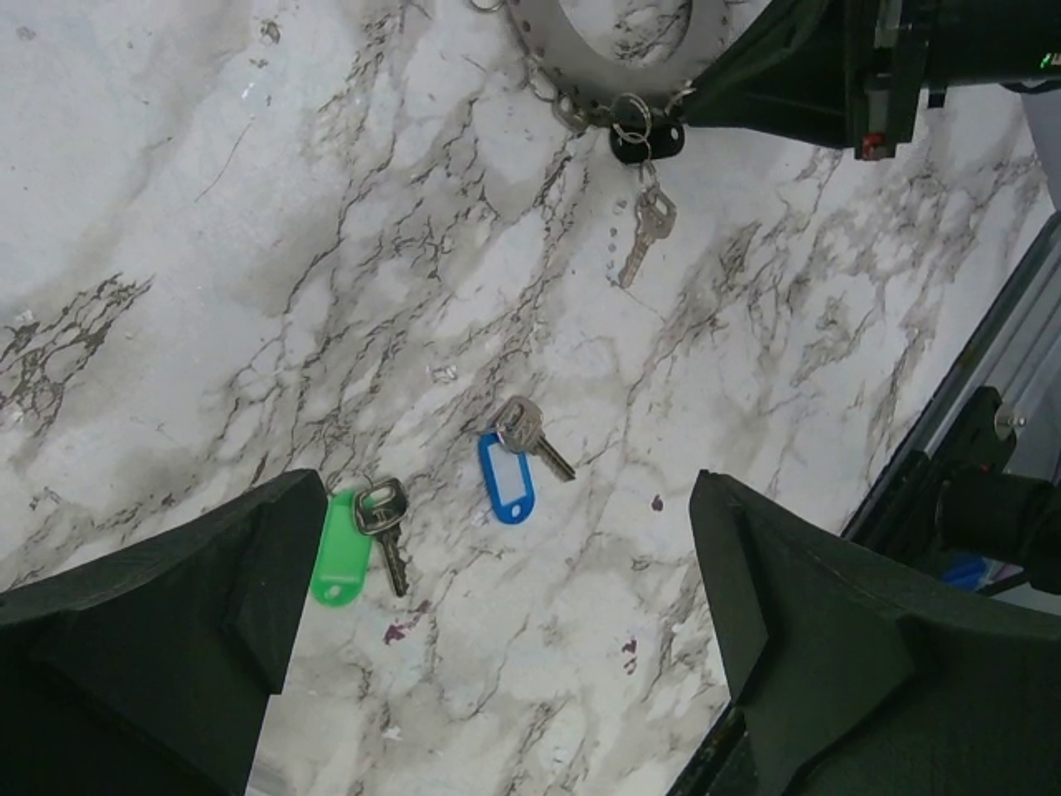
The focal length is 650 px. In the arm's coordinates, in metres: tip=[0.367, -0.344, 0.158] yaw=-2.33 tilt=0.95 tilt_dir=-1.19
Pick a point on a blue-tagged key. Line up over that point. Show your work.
Blue-tagged key: pixel (504, 473)
Spot straight below the gripper: (352, 439)
Gap right in the picture: about 0.070 m
Gap up in the picture: about -0.020 m
Picture right, in the arm's axes = (cos(yaw), sin(yaw)) = (cos(-2.33), sin(-2.33)) = (-0.688, -0.725)
Picture up, in the arm's axes = (-sin(yaw), cos(yaw)) = (0.725, -0.688)
Move = gap right * picture right + gap up * picture up = 0.070 * (-0.688, -0.725) + (-0.020) * (0.725, -0.688) = (-0.063, -0.037) m
Target = tip + move = (0.367, -0.344) + (-0.063, -0.037) = (0.304, -0.381) m
Length of the move = sqrt((-0.063)^2 + (-0.037)^2) = 0.073 m
Lined up already (within 0.02 m)? 0.073 >= 0.02, so no
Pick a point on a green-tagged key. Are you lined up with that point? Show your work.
Green-tagged key: pixel (340, 546)
Spot straight below the gripper: (352, 439)
Gap right in the picture: about -0.005 m
Gap up in the picture: about -0.044 m
Picture right, in the arm's axes = (cos(yaw), sin(yaw)) = (cos(-2.33), sin(-2.33)) = (-0.688, -0.725)
Picture up, in the arm's axes = (-sin(yaw), cos(yaw)) = (0.725, -0.688)
Move = gap right * picture right + gap up * picture up = -0.005 * (-0.688, -0.725) + (-0.044) * (0.725, -0.688) = (-0.028, 0.034) m
Target = tip + move = (0.367, -0.344) + (-0.028, 0.034) = (0.339, -0.310) m
Length of the move = sqrt((-0.028)^2 + 0.034^2) = 0.044 m
Lined up (within 0.02 m)? 0.044 >= 0.02, so no
